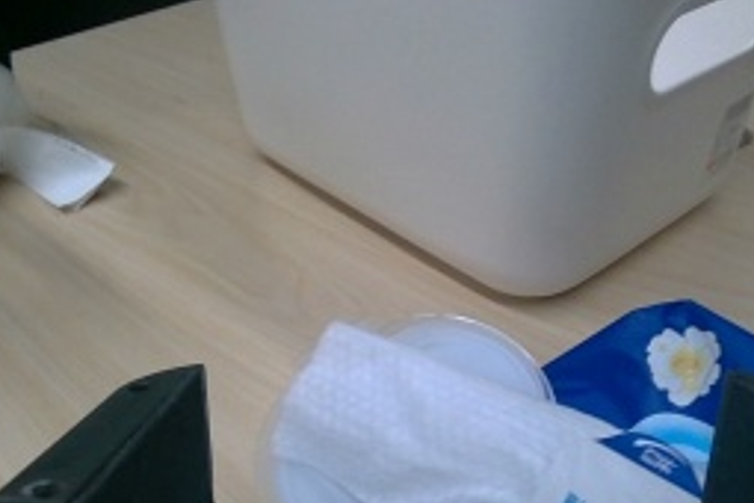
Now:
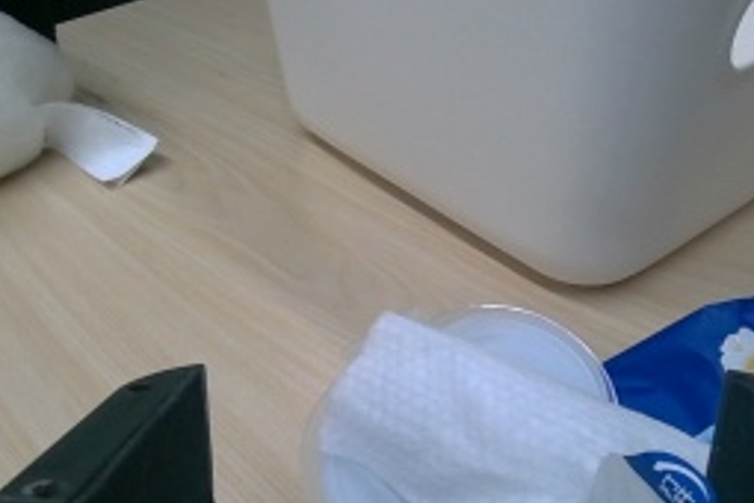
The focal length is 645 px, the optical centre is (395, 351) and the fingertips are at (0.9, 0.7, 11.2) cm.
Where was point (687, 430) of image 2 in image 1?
[618, 424]
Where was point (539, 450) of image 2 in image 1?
[477, 444]
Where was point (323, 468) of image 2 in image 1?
[277, 472]
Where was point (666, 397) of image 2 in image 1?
[600, 396]
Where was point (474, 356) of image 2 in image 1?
[418, 360]
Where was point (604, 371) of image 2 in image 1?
[543, 373]
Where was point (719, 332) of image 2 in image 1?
[646, 334]
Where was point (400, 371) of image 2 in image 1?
[348, 376]
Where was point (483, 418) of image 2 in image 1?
[426, 417]
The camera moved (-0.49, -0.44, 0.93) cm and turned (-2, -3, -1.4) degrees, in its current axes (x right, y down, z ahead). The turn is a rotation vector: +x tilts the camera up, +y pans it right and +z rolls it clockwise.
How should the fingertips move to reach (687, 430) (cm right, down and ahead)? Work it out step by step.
Same point in image 1: (618, 424)
Lens distortion: small
With the camera's turn undone = (618, 424) rotated by (2, 3, 1.4) degrees = (654, 408)
Shift in x = 654 - 687 = -33 px
Pixels from centre = 654 - 395 = 259 px
Depth = (focal length * move right - pixels from centre * move ahead) / shift = (645 * (-0.49) - 259 * 0.93) / (-33) = (-316.05 - 240.87) / (-33) = -556.92 / (-33) = 16.9 cm
Right of the camera = (x - centre x) * depth / focal length = (687 - 395) * 16.9 / 645 = 7.7 cm
Down from the camera = (y - centre y) * depth / focal length = (430 - 351) * 16.9 / 645 = 2.1 cm
Offset = (right, down, depth) - fingertips = (7.7, 2.1, 16.9) - (0.9, 0.7, 11.2) = (6.8, 1.4, 5.7) cm
Would closing now pinch that exact spot? no
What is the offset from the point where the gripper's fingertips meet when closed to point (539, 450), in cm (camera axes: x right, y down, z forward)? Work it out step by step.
Same point in image 1: (477, 444)
Lens distortion: small
With the camera's turn undone = (477, 444) rotated by (2, 3, 1.4) degrees = (509, 424)
Shift in x = 509 - 539 = -30 px
Pixels from centre = 509 - 395 = 114 px
Depth = (focal length * move right - pixels from centre * move ahead) / shift = (645 * (-0.49) - 114 * 0.93) / (-30) = (-316.05 - 106.02) / (-30) = -422.07 / (-30) = 14.1 cm
Right of the camera = (x - centre x) * depth / focal length = (539 - 395) * 14.1 / 645 = 3.1 cm
Down from the camera = (y - centre y) * depth / focal length = (450 - 351) * 14.1 / 645 = 2.2 cm
Offset = (right, down, depth) - fingertips = (3.1, 2.2, 14.1) - (0.9, 0.7, 11.2) = (2.2, 1.5, 2.9) cm
Would closing now pinch that exact spot? no
